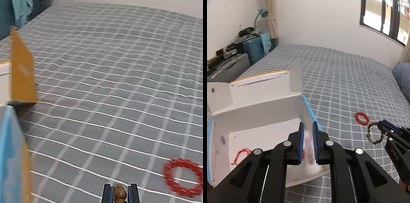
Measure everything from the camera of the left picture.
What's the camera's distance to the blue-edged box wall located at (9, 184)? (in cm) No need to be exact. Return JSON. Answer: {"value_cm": 22}
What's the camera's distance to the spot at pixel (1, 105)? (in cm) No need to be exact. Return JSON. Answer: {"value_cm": 29}
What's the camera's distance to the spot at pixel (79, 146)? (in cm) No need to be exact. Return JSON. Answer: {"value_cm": 38}
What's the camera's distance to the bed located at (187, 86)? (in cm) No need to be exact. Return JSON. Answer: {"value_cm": 55}
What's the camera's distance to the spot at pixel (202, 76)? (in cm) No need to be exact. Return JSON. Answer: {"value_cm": 59}
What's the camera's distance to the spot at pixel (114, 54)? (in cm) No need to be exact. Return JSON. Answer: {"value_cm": 72}
